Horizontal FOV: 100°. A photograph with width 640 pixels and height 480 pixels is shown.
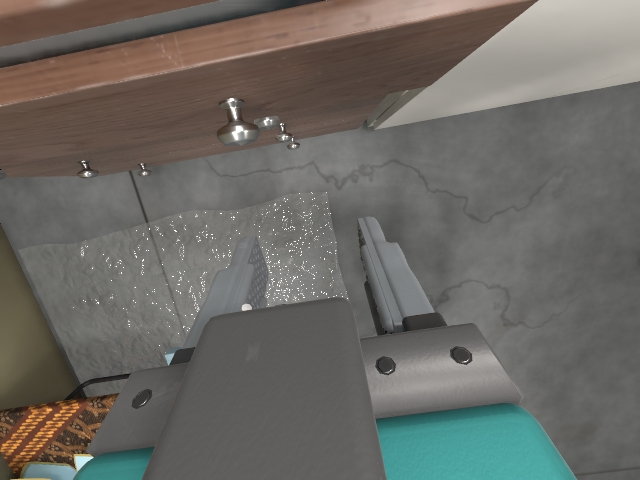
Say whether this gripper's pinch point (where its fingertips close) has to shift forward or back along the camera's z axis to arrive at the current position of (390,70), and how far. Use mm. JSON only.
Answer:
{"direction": "forward", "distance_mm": 46}

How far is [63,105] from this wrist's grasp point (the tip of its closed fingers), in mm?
172

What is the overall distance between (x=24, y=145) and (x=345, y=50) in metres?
0.279

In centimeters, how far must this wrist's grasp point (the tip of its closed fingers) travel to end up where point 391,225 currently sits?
79.2

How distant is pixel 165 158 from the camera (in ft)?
2.245

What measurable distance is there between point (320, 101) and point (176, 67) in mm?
144

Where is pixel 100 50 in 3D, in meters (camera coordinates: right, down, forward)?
(-0.115, -0.099, 0.141)

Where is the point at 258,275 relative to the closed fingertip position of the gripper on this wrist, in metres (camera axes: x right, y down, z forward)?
(-0.027, 0.015, -0.014)

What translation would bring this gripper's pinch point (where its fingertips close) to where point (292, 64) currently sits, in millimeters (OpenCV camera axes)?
(-11, -109, 3)

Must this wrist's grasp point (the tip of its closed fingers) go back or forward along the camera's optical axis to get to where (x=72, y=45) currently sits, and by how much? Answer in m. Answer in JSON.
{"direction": "forward", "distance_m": 0.081}

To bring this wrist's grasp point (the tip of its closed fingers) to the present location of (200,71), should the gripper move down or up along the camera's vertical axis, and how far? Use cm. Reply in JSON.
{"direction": "up", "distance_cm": 9.7}

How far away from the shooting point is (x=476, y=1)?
134 millimetres

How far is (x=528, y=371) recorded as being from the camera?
1.048 meters

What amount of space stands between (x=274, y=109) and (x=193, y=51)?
0.121 meters

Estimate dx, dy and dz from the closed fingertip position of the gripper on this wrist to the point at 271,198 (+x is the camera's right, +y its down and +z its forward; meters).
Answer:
(-0.155, -0.141, 0.731)

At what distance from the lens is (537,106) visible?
815 millimetres

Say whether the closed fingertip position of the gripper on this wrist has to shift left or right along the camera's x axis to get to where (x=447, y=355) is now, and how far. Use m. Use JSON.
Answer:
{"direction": "right", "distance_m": 0.036}

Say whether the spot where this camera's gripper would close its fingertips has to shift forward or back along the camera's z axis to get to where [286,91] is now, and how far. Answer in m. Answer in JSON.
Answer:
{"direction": "forward", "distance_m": 0.052}

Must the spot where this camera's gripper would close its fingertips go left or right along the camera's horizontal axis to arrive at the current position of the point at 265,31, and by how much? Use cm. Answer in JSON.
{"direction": "left", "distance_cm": 2.3}

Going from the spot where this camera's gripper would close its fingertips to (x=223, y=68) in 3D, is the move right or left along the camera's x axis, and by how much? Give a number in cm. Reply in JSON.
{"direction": "left", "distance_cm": 4.8}
